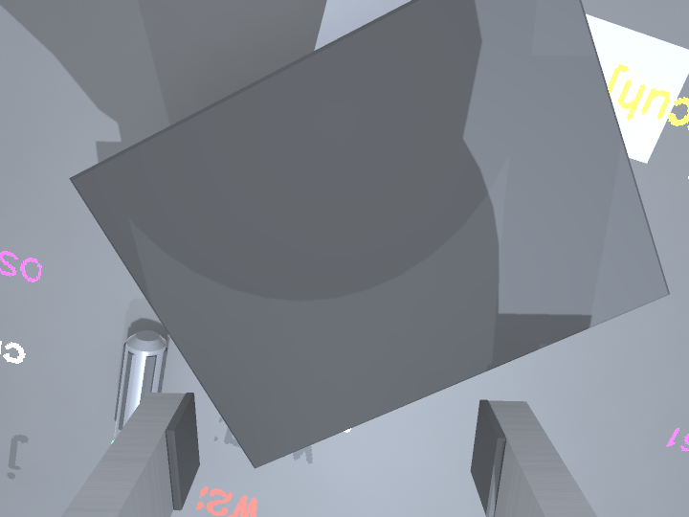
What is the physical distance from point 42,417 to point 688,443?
293mm

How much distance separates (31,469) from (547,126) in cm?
25.4

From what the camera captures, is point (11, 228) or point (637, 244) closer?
point (637, 244)

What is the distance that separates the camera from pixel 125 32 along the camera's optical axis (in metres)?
0.168

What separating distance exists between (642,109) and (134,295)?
21.1 centimetres

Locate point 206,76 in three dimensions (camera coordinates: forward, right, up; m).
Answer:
(0.172, -0.050, 0.066)

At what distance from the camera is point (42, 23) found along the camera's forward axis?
6.57 inches

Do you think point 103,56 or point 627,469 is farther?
point 627,469

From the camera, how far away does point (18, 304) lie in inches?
7.71

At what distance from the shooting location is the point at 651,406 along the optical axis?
21.3cm

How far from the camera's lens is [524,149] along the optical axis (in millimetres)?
101

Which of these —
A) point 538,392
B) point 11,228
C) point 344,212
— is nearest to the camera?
point 344,212

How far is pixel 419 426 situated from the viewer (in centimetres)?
21.5

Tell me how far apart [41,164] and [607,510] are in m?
0.293

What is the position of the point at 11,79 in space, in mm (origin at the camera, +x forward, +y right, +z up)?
(172, -121, 65)

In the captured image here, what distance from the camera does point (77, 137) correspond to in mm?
178

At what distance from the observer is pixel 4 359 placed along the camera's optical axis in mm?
203
